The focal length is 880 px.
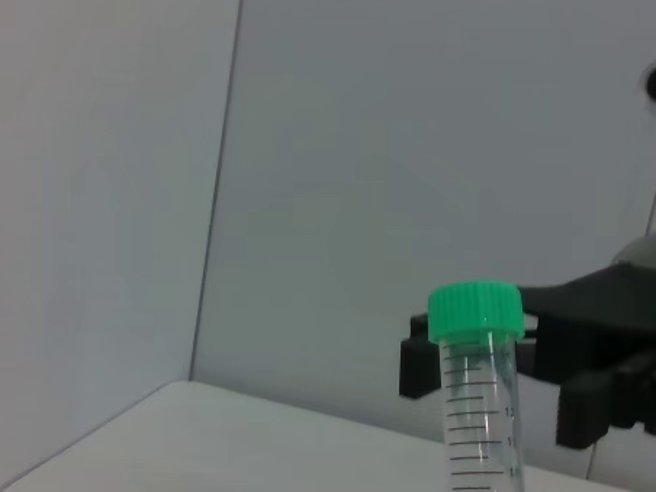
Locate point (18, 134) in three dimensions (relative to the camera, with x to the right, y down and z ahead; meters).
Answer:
(-0.184, -0.066, 0.523)

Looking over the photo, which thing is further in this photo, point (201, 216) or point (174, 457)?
point (201, 216)

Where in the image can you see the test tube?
(485, 470)

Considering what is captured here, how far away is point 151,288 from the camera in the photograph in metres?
0.755

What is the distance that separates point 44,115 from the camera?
0.547 m

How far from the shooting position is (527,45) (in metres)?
0.779

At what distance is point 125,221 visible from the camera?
681 mm

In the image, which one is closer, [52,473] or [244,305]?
[52,473]

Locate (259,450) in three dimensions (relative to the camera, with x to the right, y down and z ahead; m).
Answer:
(-0.057, 0.171, 0.729)

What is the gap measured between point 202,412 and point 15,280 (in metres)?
0.282

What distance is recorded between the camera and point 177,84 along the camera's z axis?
726 mm

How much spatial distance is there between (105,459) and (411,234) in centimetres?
34.0

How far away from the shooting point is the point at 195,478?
25.77 inches

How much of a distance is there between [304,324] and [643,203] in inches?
12.64

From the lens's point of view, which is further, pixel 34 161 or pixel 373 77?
pixel 373 77

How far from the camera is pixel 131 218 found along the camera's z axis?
691mm

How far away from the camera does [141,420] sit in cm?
74.6

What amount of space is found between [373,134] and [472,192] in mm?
104
